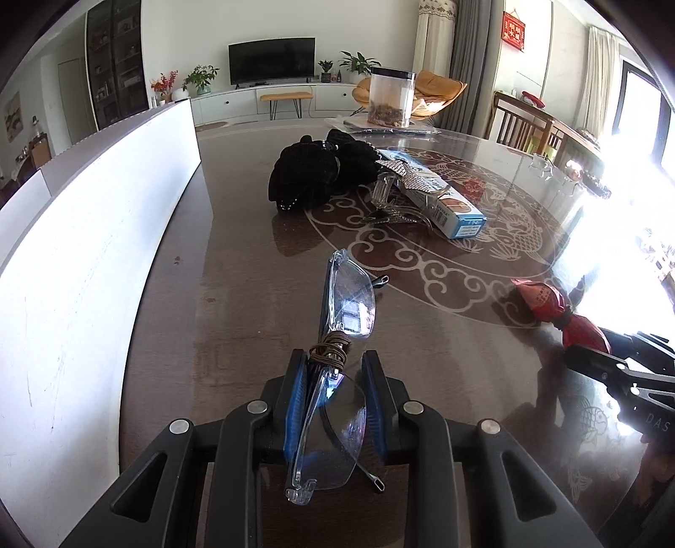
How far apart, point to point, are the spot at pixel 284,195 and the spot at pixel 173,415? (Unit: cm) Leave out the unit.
17.6

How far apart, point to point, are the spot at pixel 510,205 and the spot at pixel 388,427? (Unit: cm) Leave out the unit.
33.8

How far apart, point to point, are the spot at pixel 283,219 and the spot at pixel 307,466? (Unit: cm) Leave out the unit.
18.5

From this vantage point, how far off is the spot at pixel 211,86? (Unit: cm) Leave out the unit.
192.8

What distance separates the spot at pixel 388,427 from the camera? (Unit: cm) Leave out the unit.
7.0

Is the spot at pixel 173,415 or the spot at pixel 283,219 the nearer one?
spot at pixel 173,415

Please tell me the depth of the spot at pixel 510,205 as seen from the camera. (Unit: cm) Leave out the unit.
27.1

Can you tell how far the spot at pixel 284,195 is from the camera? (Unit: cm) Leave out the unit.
19.8

